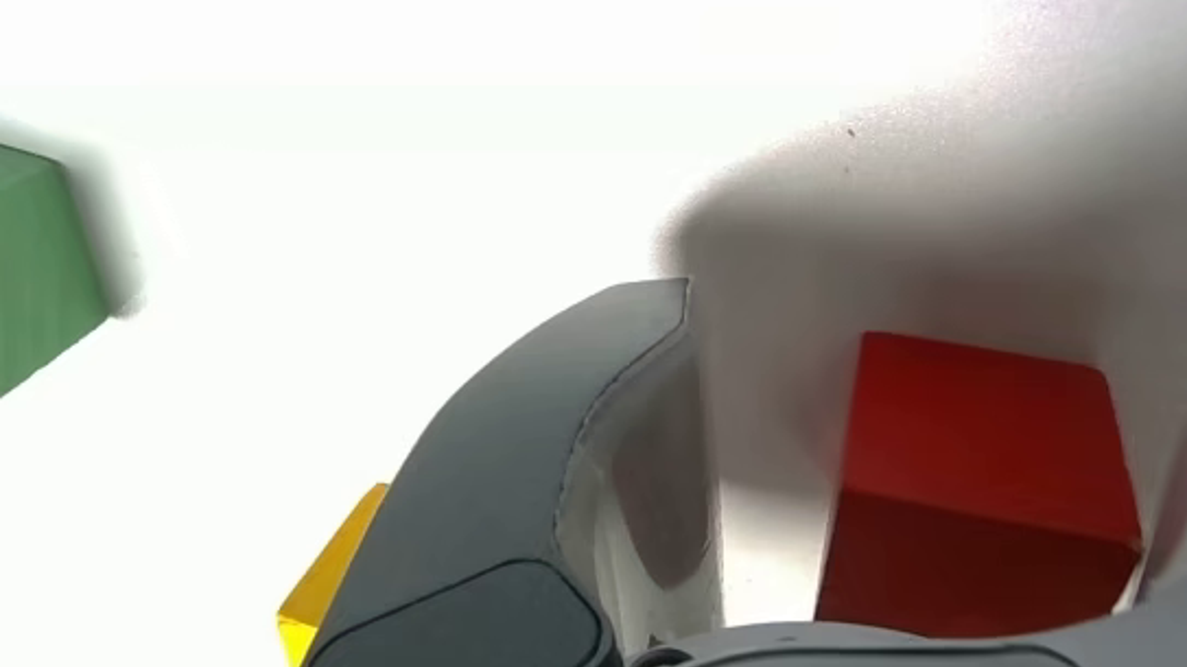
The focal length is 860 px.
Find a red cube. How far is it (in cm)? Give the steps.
Location: (984, 523)
Endpoints: (842, 474), (1136, 521)
Span in pixels = sqrt((1136 - 842)^2 + (521 - 474)^2) = 298 px
Real span: about 3.9 cm
Distance = focal length * real span / span in pixels = 860 * 3.9 / 298 = 11.3 cm
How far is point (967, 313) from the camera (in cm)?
14.0
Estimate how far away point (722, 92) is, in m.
0.128
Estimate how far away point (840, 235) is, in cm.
13.8
